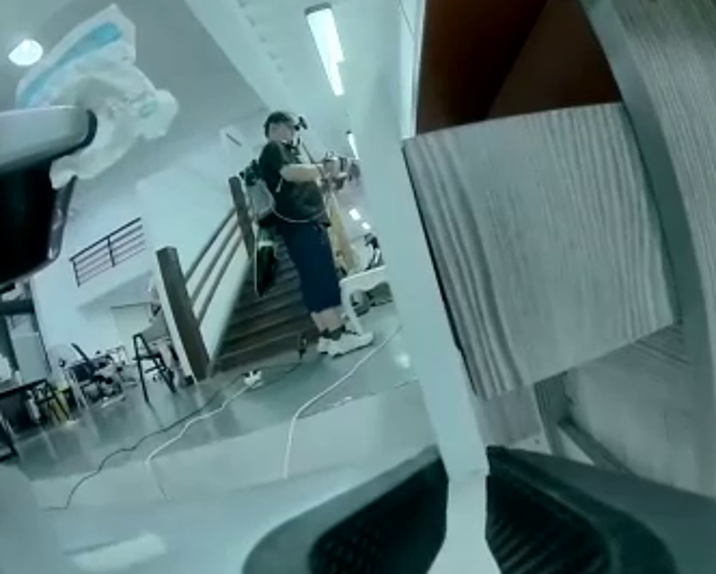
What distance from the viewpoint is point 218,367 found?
3.28 meters

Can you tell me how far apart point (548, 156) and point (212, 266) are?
14.006 ft

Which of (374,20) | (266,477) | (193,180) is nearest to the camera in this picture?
(266,477)

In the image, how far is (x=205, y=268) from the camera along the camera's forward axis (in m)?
3.88

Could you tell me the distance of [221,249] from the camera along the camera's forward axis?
168.76 inches

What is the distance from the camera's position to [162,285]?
3161 millimetres

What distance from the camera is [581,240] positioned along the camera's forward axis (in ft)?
0.25

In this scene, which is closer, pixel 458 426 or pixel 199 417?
pixel 458 426

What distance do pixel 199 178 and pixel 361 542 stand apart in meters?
5.25

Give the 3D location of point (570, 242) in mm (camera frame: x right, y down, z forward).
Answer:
(60, -13, 79)

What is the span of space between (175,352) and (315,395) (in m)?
2.42

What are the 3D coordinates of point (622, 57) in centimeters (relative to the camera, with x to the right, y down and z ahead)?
(7.0, -6.9, 6.1)

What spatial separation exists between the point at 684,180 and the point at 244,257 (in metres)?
5.04

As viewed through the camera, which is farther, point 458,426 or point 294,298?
point 294,298

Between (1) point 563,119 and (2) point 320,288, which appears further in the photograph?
(2) point 320,288

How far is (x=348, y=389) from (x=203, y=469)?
595 mm

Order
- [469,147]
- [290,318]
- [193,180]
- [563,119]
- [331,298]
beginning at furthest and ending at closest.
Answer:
[193,180]
[290,318]
[331,298]
[469,147]
[563,119]

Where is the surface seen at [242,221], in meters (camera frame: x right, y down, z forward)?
(-1.711, -0.942, 4.910)

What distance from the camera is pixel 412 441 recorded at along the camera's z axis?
0.81 metres

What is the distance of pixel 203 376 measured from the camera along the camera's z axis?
3.14m

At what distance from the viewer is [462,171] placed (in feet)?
0.30

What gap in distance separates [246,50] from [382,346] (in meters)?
2.63

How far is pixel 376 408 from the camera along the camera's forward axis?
0.97 m
